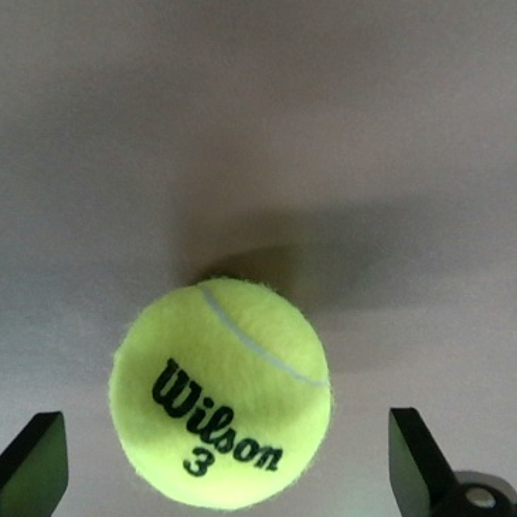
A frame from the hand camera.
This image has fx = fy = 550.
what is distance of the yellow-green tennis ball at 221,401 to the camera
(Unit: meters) 0.141 meters.
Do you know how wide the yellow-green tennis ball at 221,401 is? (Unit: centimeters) 6.2 centimeters.
